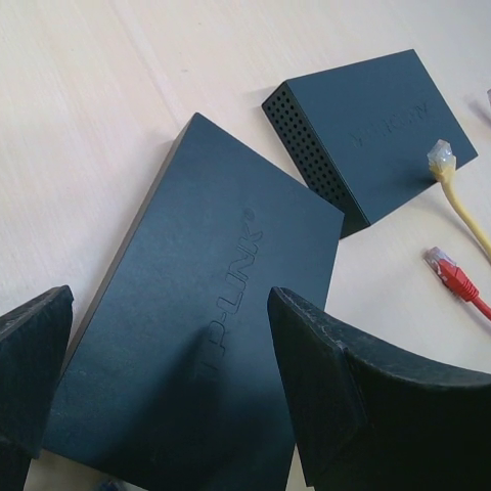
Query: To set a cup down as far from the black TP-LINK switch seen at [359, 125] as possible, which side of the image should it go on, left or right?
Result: left
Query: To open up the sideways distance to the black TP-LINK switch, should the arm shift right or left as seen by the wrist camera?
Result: left
